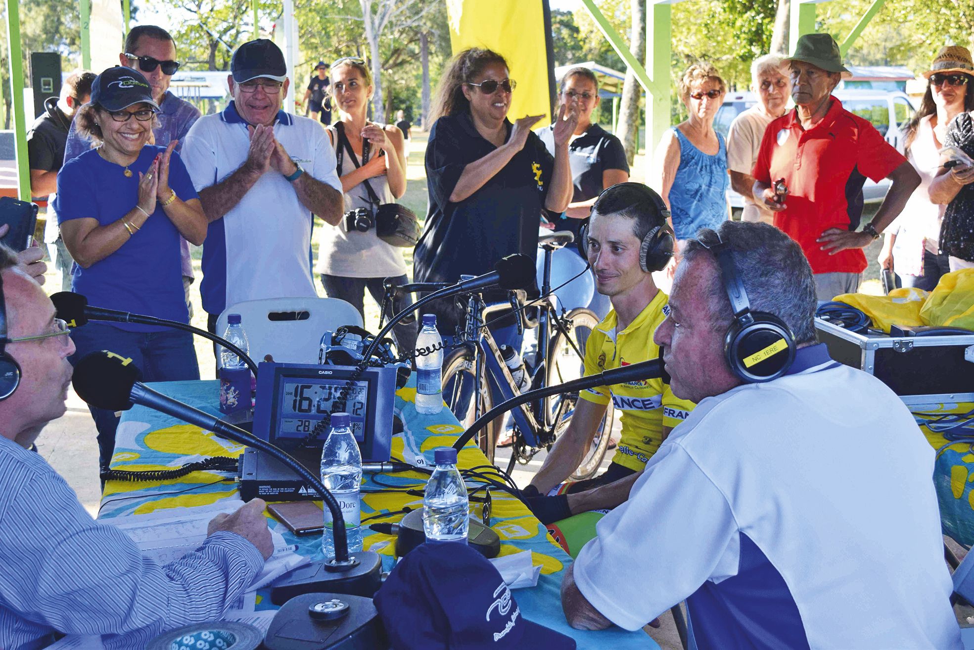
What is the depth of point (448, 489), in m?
1.907
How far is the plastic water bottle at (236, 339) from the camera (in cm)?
324.2
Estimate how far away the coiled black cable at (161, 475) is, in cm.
238.9
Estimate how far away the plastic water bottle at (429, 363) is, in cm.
301.2
